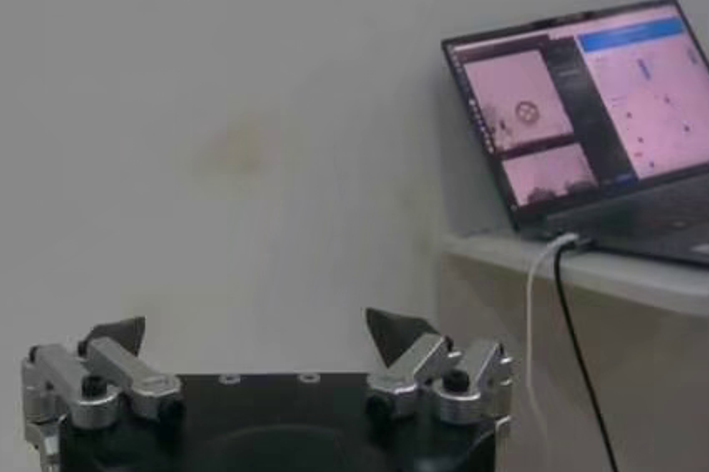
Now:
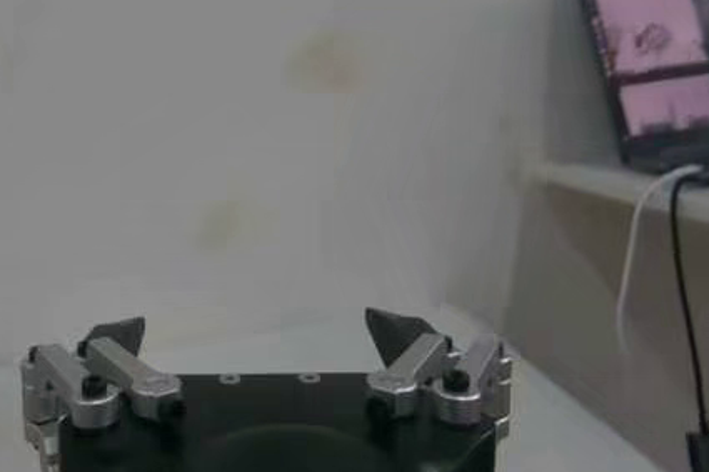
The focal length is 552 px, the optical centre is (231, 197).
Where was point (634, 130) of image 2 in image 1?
[521, 200]
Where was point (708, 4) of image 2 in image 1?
[564, 82]
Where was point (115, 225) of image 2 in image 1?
[26, 341]
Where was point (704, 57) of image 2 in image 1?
[569, 129]
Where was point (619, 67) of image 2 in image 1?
[499, 142]
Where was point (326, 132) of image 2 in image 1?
[235, 225]
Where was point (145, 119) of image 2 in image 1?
[51, 228]
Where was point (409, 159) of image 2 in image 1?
[320, 244]
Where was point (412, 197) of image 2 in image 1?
[328, 281]
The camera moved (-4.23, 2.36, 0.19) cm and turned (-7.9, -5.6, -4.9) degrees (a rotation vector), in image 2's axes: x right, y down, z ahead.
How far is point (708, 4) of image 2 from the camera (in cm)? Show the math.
Same point in image 1: (564, 82)
Lens distortion: small
Without the rotation = (564, 82) rotated by (7.9, 5.6, 4.9) degrees = (670, 24)
Parallax in x = 670 - 708 = -38 px
Pixels from centre = 670 - 231 = 439 px
Depth = (focal length * move right - pixels from centre * move ahead) / parallax = (552 * (-4.23) - 439 * 0.19) / (-38) = (-2334.96 - 83.41) / (-38) = -2418.37 / (-38) = 63.6 cm
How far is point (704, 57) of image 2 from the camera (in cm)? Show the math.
Same point in image 1: (569, 129)
Lens distortion: too large to triangulate
Depth: about 62.3 cm
